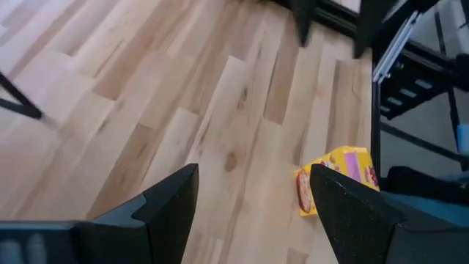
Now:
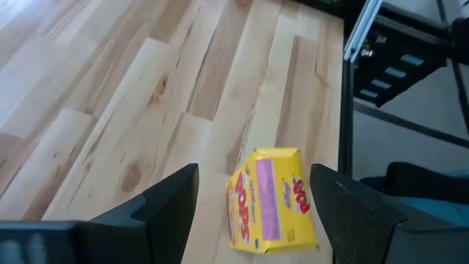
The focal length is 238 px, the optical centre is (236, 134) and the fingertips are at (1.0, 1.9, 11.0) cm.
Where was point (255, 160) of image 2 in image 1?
[343, 153]
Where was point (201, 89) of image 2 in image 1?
[272, 99]
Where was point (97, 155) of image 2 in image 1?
[205, 144]
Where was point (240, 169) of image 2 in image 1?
[320, 159]
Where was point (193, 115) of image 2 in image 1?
[268, 119]
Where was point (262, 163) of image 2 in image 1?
[348, 155]
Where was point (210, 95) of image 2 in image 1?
[279, 104]
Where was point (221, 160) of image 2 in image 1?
[290, 154]
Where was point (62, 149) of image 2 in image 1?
[181, 139]
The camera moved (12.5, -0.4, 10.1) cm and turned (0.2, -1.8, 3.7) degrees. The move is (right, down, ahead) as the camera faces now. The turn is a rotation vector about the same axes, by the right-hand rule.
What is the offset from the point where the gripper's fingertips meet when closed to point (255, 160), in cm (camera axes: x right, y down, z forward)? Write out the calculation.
Match in image 1: (343, 153)
Lens distortion: small
With the camera's turn undone = (343, 153) rotated by (-0.2, 1.8, -3.7) degrees = (353, 147)
Disparity in x = 353 - 255 = 98 px
Pixels from centre = 353 - 236 = 117 px
Depth = (focal length · move right - pixels from centre · move ahead) / disparity = (238 · 12.5 - 117 · 10.1) / 98 = (2975 - 1181.7) / 98 = 1793.3 / 98 = 18.3 cm
Right of the camera = (x - centre x) · depth / focal length = (255 - 236) · 18.3 / 238 = 1.5 cm
Down from the camera = (y - centre y) · depth / focal length = (160 - 134) · 18.3 / 238 = 2.0 cm
From the fingertips = (right, down, depth) - fingertips = (1.5, 2.0, 18.3) - (1.0, 1.9, 11.0) = (0.5, 0.1, 7.3) cm
If I closed now, would that point be between the fingertips? no
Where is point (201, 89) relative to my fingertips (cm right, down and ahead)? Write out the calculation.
Match in image 1: (272, 99)
Lens distortion: small
With the camera's turn undone = (272, 99) rotated by (-0.2, 1.8, -3.7) degrees = (277, 97)
Disparity in x = 277 - 201 = 76 px
Pixels from centre = 277 - 236 = 41 px
Depth = (focal length · move right - pixels from centre · move ahead) / disparity = (238 · 12.5 - 41 · 10.1) / 76 = (2975 - 414.1) / 76 = 2560.9 / 76 = 33.7 cm
Right of the camera = (x - centre x) · depth / focal length = (201 - 236) · 33.7 / 238 = -5.0 cm
Down from the camera = (y - centre y) · depth / focal length = (89 - 134) · 33.7 / 238 = -6.4 cm
From the fingertips = (right, down, depth) - fingertips = (-5.0, -6.4, 33.7) - (1.0, 1.9, 11.0) = (-6.0, -8.3, 22.7) cm
If I closed now, would that point be between the fingertips? no
